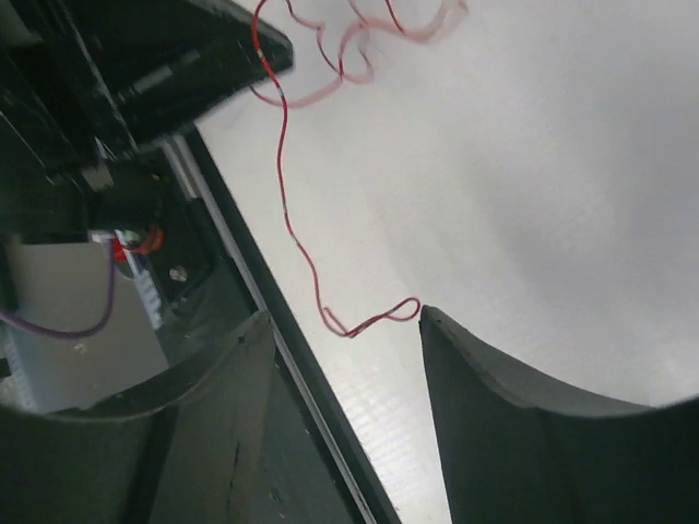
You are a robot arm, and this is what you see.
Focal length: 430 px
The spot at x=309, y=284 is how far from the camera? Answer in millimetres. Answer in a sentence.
Seen from the camera, the spot at x=309, y=284 lies at a depth of 313 millimetres.

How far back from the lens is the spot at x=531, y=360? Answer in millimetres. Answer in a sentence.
The spot at x=531, y=360 is at a depth of 232 millimetres.

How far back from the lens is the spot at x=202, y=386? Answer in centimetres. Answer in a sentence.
The spot at x=202, y=386 has a depth from the camera of 8.3 centimetres.

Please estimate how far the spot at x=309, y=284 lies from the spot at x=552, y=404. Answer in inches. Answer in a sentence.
From the spot at x=309, y=284 to the spot at x=552, y=404 it is 10.0 inches.

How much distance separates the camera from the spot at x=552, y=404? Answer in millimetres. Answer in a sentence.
In camera coordinates, the spot at x=552, y=404 has a depth of 67 millimetres.

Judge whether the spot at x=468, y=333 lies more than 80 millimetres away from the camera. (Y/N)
Y

